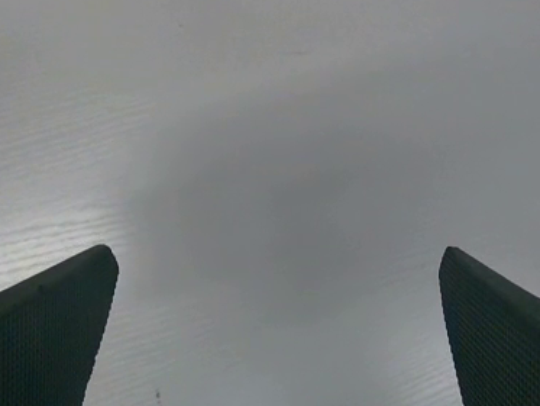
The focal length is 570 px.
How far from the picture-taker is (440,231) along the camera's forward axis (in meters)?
0.383

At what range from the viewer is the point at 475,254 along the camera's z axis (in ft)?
1.272

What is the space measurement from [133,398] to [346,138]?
0.689ft

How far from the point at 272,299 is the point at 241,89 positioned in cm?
13.5

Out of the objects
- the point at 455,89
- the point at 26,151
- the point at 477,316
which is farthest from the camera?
the point at 455,89

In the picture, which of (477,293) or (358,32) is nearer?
(477,293)

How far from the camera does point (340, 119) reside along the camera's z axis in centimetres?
37.1

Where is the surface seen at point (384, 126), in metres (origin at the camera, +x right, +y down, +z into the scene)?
(0.077, -0.051, 0.376)

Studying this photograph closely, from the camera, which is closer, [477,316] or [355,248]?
[477,316]

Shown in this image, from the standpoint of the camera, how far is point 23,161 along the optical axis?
340 mm

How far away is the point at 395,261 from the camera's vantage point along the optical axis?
378 mm

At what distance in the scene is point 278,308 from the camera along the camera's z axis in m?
0.366

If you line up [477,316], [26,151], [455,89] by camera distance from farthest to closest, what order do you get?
1. [455,89]
2. [26,151]
3. [477,316]

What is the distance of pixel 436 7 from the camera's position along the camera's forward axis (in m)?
0.381

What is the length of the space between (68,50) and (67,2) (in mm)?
29

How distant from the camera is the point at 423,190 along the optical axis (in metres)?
0.381

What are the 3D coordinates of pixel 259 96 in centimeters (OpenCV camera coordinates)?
(-0.6, -6.8, 36.2)

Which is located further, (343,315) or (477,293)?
(343,315)

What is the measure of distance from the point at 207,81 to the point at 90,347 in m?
0.247

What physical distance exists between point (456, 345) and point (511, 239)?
28.8 cm

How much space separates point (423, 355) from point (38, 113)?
0.290 meters

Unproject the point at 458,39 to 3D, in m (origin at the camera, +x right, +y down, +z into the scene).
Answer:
(0.130, -0.112, 0.383)

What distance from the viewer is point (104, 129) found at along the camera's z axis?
0.347 meters
